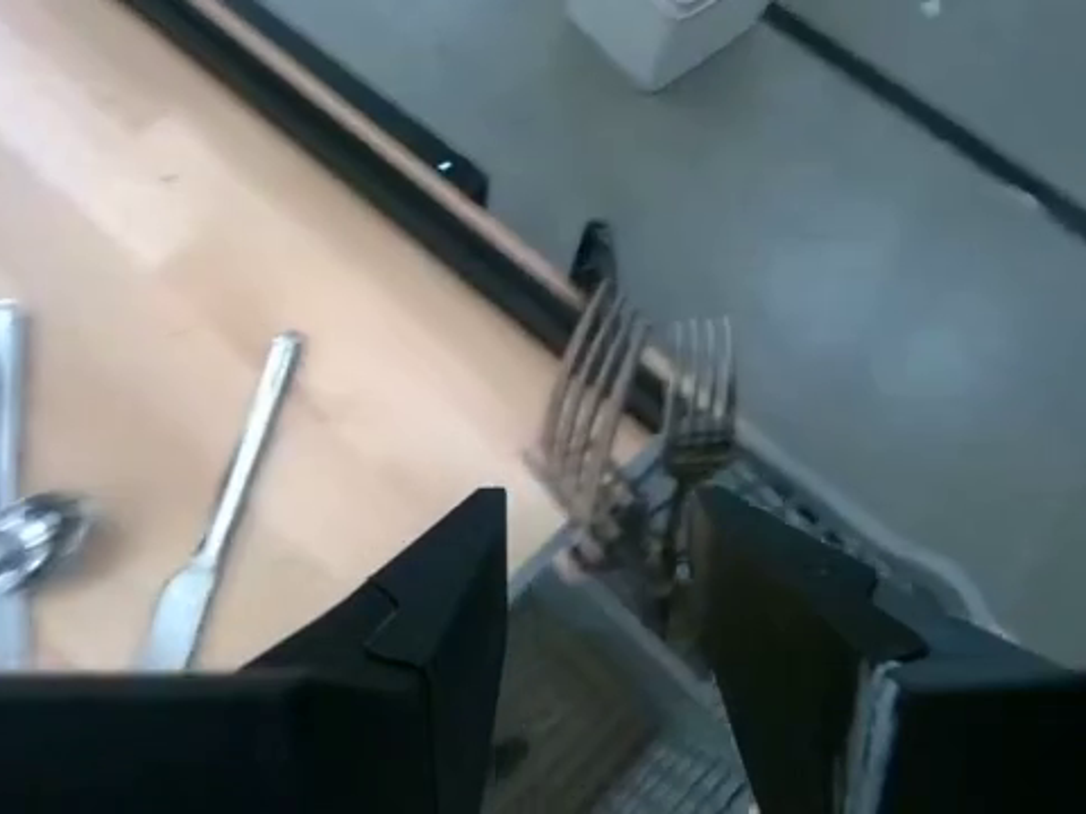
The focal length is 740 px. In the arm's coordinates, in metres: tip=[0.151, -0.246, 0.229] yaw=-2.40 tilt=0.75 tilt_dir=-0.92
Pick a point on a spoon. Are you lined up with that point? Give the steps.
Spoon: pixel (37, 532)
Going straight down, the gripper lands at: (512, 642)
Error right in the image ≈ -0.192 m
Error up in the image ≈ 0.038 m
Image right, in the arm's axes = (cos(yaw), sin(yaw)) = (cos(-2.40), sin(-2.40)) = (-0.737, -0.675)
Image up, in the arm's axes = (-sin(yaw), cos(yaw)) = (0.675, -0.737)
Move = error right × image right + error up × image up = -0.192 × (-0.737, -0.675) + 0.038 × (0.675, -0.737) = (0.167, 0.102) m
Goal = tip + move = (0.151, -0.246) + (0.167, 0.102) = (0.318, -0.144) m
Distance to move = √(0.167² + 0.102²) = 0.196 m
Lined up (within 0.02 m)? 0.196 ≥ 0.02, so no
